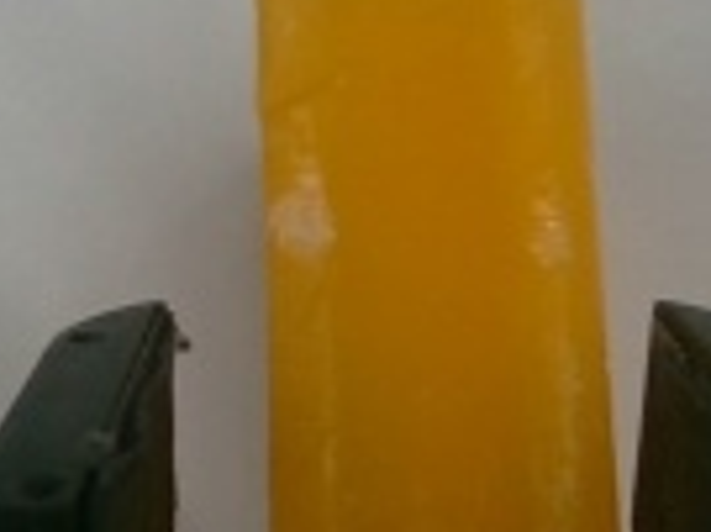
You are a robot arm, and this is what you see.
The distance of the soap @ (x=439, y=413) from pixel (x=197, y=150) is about 8 cm.
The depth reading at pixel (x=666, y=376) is 10 cm.
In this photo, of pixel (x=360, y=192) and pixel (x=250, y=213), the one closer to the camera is pixel (x=360, y=192).
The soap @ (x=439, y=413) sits 9 cm from the camera.
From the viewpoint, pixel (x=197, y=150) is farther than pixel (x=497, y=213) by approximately 7 cm.
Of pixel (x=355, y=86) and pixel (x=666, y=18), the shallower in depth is pixel (x=355, y=86).
